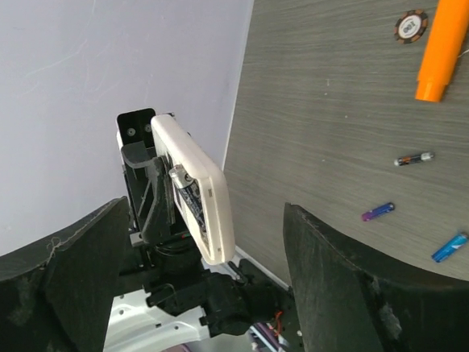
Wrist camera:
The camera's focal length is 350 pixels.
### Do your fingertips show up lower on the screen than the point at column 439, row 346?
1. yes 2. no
2

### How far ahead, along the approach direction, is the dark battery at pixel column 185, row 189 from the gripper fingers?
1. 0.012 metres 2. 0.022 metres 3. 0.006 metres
2

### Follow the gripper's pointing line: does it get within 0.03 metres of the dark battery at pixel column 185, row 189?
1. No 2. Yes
2

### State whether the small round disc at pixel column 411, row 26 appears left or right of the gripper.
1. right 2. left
1

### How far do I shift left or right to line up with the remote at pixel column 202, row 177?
0.001 metres left

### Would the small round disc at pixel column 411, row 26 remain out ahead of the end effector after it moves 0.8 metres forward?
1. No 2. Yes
1

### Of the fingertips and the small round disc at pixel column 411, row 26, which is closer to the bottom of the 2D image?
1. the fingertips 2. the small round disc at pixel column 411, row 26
1

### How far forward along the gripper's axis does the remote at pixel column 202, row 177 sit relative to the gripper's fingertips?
0.017 metres

